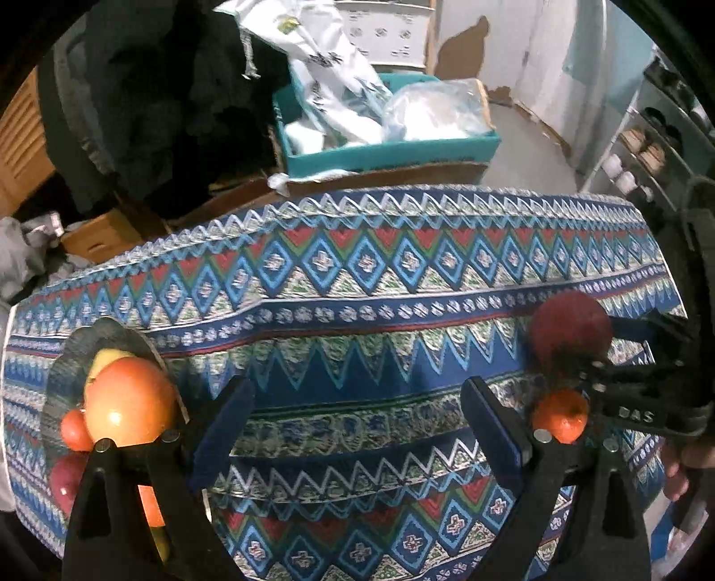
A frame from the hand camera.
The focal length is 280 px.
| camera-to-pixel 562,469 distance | 1.9 inches |
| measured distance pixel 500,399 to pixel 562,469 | 5.6 inches |
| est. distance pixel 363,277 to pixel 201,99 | 17.5 inches |
